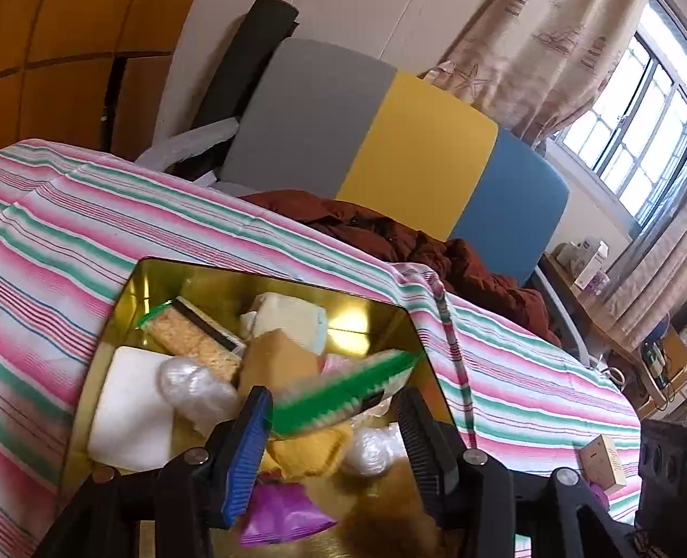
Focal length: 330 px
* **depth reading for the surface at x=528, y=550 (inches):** 8.1
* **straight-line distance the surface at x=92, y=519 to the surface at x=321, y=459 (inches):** 6.3
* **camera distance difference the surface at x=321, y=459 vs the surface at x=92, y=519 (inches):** 5.6
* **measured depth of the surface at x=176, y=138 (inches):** 26.1
